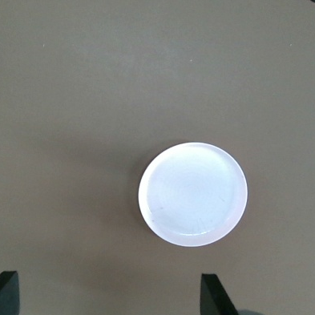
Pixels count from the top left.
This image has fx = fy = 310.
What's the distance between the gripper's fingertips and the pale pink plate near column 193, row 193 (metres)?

Approximately 0.397 metres.

